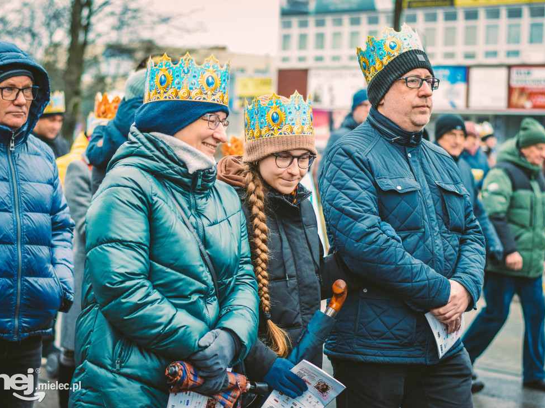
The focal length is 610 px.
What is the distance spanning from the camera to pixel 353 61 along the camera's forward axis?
5025cm

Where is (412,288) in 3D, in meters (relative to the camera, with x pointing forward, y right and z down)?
(2.75, 0.63, 0.38)

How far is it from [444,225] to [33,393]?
2.27 meters

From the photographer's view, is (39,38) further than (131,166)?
Yes

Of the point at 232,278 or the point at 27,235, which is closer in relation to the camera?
the point at 232,278

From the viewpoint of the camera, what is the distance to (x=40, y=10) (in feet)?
47.3

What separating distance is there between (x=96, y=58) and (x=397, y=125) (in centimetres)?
1521

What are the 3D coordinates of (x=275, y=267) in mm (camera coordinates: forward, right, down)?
(2816, 13, 295)

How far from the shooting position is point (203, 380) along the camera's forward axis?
2.24 metres

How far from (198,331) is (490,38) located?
47.5 m

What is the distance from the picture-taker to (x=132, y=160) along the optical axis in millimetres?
2377

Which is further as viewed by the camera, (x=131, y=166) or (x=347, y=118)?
(x=347, y=118)

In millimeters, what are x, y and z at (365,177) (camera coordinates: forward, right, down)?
(2877, 438, -123)

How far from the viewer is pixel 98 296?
85.5 inches

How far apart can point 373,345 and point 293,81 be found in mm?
31211

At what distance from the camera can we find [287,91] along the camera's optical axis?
32.9m

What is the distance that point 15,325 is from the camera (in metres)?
2.92

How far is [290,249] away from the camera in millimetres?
2855

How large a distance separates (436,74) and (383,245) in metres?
24.9

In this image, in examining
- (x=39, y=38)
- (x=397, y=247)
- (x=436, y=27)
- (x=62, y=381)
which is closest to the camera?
(x=397, y=247)

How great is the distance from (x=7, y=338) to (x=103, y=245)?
3.60ft

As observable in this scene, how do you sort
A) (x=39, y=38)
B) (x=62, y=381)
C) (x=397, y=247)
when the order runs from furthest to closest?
(x=39, y=38) > (x=62, y=381) > (x=397, y=247)

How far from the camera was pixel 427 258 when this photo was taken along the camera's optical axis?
9.44 ft
